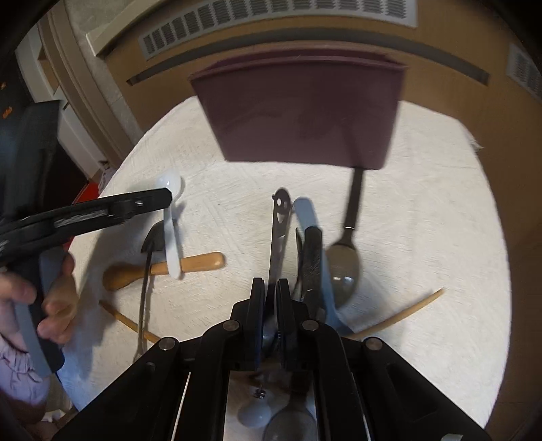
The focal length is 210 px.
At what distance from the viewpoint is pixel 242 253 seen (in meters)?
0.16

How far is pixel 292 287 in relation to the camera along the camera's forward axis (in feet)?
0.45

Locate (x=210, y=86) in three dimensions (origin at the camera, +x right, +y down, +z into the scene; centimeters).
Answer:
(-5.1, -12.3, 14.3)

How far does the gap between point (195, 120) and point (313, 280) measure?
32.2 centimetres

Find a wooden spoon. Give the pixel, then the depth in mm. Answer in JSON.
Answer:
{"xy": [162, 269], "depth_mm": 160}

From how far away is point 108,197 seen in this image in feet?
0.34

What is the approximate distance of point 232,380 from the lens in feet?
0.36

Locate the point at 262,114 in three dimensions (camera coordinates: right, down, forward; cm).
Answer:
(-0.6, -9.9, 16.1)

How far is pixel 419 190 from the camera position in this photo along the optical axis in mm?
159

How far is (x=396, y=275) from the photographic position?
0.13 meters

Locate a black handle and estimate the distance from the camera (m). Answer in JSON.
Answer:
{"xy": [353, 211], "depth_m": 0.159}

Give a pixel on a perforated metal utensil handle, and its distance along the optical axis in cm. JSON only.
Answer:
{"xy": [280, 231], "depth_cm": 16.0}

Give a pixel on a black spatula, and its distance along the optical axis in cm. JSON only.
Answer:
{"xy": [152, 244], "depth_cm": 17.1}

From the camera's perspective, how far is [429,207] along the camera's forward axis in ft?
0.48

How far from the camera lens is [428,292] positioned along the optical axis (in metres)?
0.11

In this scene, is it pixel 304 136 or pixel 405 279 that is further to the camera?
pixel 304 136

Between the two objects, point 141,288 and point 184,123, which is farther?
point 184,123

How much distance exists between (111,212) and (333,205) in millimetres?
167

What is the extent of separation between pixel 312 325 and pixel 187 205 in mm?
169

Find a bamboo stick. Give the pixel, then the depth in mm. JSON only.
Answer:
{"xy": [402, 313], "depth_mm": 111}

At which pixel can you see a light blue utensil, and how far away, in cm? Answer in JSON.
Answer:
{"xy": [310, 217], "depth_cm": 16.0}

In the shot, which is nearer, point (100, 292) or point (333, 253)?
point (333, 253)

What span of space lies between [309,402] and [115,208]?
0.566 ft
